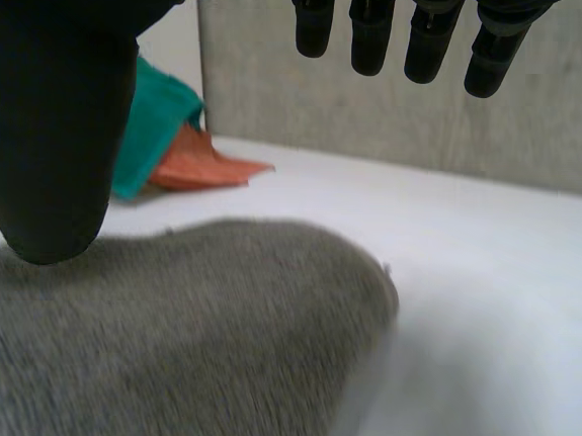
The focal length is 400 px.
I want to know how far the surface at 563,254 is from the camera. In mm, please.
368mm

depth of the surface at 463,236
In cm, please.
40.6cm

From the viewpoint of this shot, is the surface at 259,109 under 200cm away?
yes

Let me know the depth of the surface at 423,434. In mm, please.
190mm

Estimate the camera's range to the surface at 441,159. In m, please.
0.653m

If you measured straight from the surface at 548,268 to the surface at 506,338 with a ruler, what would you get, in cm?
12.6cm

